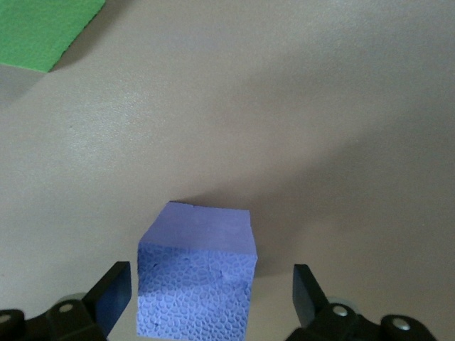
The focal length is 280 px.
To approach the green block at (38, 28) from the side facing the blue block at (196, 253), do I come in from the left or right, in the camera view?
Right

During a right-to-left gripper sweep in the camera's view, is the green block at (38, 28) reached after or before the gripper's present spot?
After

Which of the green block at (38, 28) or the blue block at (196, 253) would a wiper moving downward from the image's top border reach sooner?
The green block

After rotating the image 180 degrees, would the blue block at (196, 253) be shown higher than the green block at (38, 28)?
Yes

